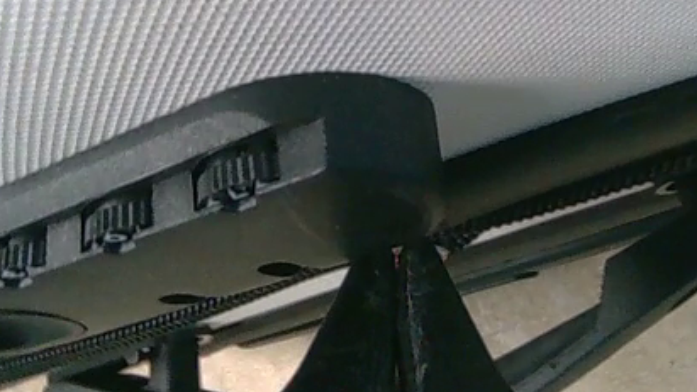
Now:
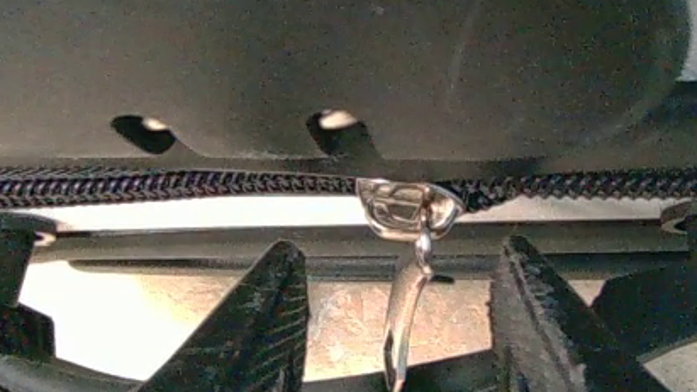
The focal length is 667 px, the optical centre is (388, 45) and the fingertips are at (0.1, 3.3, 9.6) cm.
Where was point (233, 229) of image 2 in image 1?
[319, 296]
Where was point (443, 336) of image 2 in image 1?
[548, 312]
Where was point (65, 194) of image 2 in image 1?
[170, 323]
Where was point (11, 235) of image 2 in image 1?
[178, 344]
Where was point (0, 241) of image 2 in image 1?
[173, 351]
